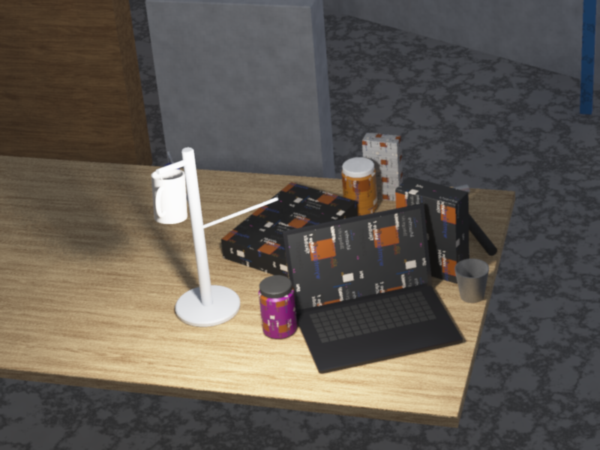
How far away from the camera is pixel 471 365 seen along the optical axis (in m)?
3.151

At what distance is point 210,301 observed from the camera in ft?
11.049

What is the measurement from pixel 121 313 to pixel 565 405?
1582 millimetres

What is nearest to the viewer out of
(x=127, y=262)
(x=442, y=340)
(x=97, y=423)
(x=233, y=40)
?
(x=442, y=340)

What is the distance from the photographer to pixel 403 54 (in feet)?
21.041

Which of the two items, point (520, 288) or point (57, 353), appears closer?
point (57, 353)

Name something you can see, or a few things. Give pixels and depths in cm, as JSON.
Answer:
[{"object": "box", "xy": [283, 214], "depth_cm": 360.0}, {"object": "jar", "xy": [277, 307], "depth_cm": 321.8}]

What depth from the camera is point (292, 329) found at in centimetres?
326.6

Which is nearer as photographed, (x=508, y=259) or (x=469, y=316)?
(x=469, y=316)

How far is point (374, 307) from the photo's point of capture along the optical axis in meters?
3.321

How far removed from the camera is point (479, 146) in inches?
224.19

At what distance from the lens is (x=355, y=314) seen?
10.844 ft

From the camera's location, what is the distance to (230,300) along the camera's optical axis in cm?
338.5

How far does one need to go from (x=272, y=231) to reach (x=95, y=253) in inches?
17.57

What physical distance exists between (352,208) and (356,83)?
2.655m

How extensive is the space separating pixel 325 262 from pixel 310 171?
1734mm

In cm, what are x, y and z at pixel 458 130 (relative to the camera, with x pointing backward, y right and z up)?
(-581.5, 62.5, 37.4)

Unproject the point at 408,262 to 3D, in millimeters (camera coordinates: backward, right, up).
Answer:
(-3347, 246, -84)
